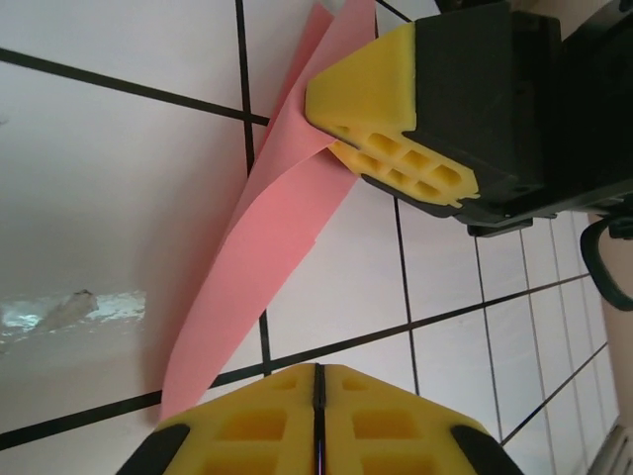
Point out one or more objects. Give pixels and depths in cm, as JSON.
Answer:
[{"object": "paper plane", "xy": [268, 248], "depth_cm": 15.6}, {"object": "bench", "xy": [100, 198], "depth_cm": 11.7}]

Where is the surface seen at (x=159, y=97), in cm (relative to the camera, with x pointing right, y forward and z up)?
(-5.4, 13.5, 4.9)

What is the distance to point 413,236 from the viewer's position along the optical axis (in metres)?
0.23

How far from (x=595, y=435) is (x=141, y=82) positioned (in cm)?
57.6

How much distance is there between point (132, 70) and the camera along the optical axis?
129 mm

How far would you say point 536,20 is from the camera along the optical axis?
129 mm

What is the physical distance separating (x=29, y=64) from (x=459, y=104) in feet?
0.40

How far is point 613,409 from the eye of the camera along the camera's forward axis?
53.1 cm

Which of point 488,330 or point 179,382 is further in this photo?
point 488,330

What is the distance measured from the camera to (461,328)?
261 mm

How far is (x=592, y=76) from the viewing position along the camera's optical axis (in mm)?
116

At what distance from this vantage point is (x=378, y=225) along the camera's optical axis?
212 mm

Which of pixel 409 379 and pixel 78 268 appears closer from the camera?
pixel 78 268

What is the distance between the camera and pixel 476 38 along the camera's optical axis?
0.12m

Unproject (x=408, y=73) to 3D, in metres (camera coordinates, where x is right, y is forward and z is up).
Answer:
(0.028, 0.114, 0.049)

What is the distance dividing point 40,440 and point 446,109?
14.2 centimetres

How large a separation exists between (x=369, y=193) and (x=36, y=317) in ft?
0.51

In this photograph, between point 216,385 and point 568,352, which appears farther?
point 568,352
